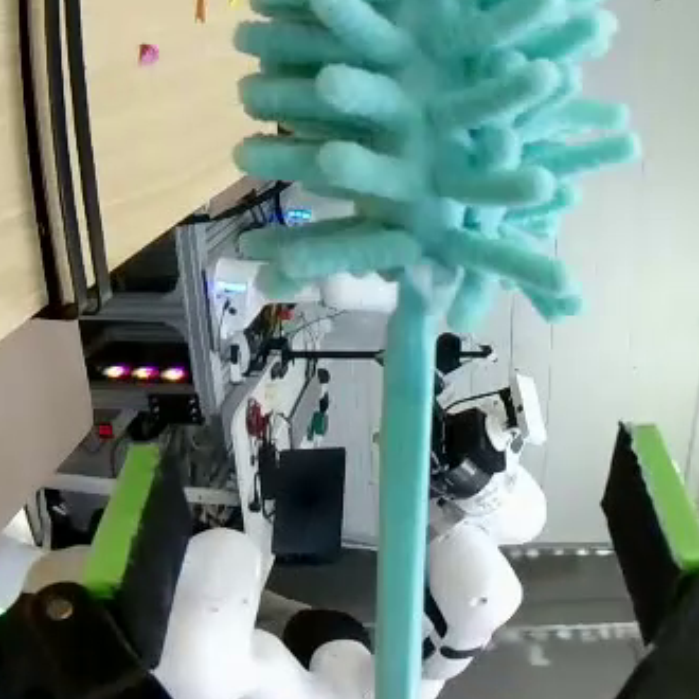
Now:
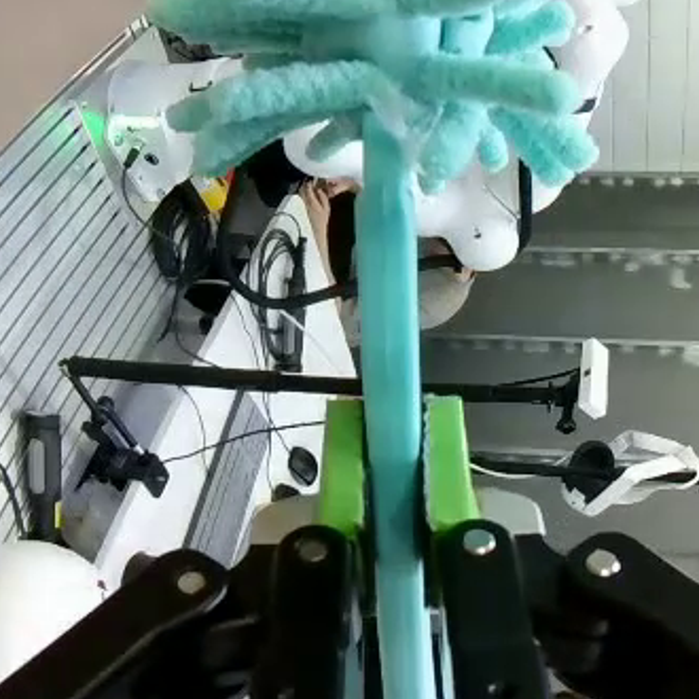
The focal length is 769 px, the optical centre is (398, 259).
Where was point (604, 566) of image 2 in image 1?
on the gripper
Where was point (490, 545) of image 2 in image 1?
on the gripper
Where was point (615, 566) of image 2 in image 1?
on the gripper
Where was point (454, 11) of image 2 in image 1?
moved
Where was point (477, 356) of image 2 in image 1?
out of view
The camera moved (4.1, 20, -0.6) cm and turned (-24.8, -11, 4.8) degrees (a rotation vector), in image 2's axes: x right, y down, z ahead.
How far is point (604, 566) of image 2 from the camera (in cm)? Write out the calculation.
Same point in image 1: it moves with the camera, so can't triangulate
Estimated depth ≈ 10.0 cm
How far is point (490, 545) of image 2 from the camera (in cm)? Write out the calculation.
Same point in image 1: it moves with the camera, so can't triangulate
Estimated depth ≈ 10.7 cm
